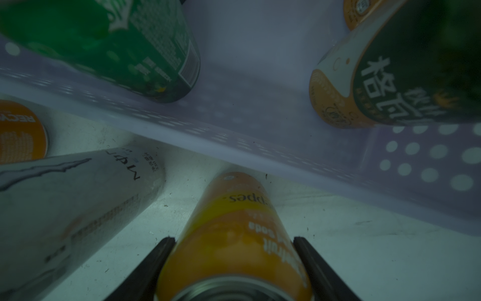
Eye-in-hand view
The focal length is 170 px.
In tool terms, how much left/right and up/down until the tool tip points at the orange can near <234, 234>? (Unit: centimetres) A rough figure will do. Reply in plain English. It needs 0 centimeters left and 3 centimeters up.
